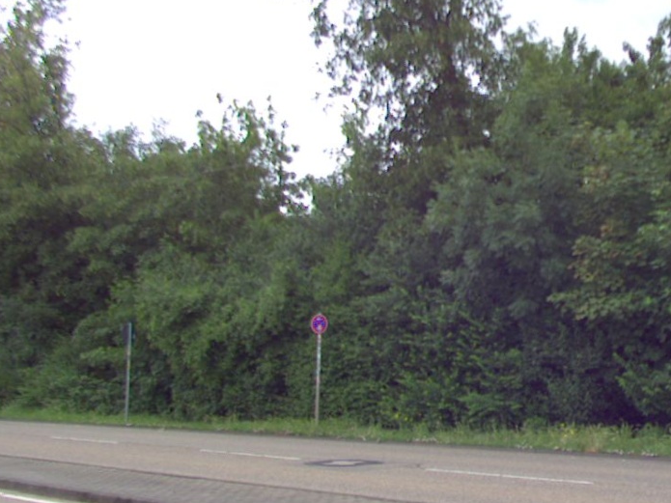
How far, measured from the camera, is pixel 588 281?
56.6ft

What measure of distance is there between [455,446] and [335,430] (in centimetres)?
430

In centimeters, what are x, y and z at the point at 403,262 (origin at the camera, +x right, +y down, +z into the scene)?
(155, 24, 2186)

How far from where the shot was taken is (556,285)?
1795 centimetres

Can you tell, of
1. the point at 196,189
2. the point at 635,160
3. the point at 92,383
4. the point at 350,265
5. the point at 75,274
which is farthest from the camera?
the point at 75,274

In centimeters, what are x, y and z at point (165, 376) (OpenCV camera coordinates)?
(-497, 365, 2958)

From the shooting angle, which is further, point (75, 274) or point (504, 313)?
point (75, 274)

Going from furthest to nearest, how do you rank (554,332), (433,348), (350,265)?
1. (350,265)
2. (433,348)
3. (554,332)

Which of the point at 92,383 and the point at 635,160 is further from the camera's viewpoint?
the point at 92,383

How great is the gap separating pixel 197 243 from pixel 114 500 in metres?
20.2

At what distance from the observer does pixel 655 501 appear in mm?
10033

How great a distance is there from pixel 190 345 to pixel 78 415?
7.95 meters

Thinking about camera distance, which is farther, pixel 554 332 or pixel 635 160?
pixel 554 332

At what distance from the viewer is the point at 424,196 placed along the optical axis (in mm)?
23268

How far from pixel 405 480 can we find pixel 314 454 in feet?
15.8

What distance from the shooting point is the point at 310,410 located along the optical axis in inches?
936

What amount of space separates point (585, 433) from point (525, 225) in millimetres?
3888

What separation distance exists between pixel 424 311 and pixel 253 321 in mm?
5412

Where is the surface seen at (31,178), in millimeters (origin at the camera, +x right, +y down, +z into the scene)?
(-10562, -2397, 36767)

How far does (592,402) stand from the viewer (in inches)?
693

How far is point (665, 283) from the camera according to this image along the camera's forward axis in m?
16.8

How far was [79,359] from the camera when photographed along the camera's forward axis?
33944mm

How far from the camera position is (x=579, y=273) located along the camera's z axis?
17742 millimetres
